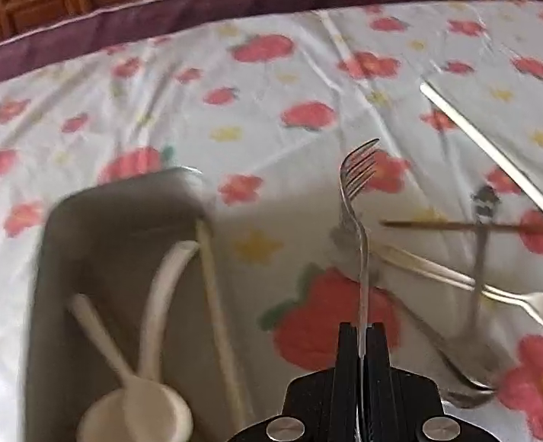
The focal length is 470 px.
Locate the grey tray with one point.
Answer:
[56,235]

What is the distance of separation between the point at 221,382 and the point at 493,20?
0.598m

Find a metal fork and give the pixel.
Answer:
[359,235]

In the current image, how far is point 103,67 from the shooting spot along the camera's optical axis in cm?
58.4

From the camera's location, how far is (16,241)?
0.375m

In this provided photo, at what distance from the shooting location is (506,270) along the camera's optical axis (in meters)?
0.288

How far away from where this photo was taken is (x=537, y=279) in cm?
27.9

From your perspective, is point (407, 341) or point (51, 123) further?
point (51, 123)

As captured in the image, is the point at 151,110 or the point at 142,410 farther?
the point at 151,110

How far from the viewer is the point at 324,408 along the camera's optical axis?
0.090 m

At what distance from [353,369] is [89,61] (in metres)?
0.631

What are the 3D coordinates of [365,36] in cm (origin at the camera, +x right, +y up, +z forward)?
(11.3, 23.4, 55.2)

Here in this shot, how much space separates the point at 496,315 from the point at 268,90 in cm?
32.6

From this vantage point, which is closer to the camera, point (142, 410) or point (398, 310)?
point (142, 410)

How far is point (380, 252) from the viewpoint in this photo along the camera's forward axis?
0.315 meters

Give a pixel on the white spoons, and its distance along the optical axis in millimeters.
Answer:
(134, 387), 248 millimeters

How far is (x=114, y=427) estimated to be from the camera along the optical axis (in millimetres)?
230

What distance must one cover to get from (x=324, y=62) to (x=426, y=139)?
0.177 m

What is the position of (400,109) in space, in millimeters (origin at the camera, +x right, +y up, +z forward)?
(122, 108, 430)

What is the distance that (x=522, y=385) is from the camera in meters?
0.231
